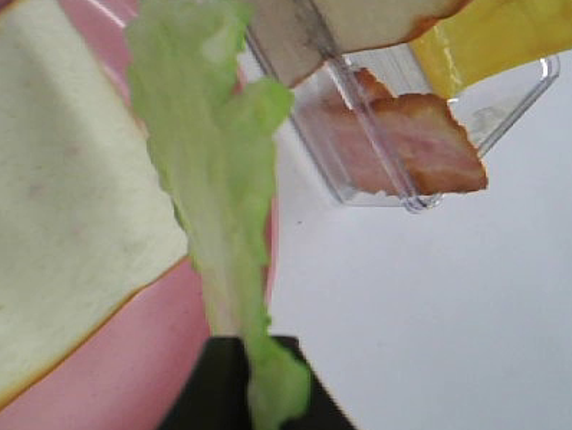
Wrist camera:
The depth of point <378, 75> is 35.4 cm.
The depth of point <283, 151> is 32.2 cm.
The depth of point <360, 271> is 34.3 cm.
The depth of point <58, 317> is 23.0 cm.
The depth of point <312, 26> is 27.7 cm.
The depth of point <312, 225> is 32.8 cm.
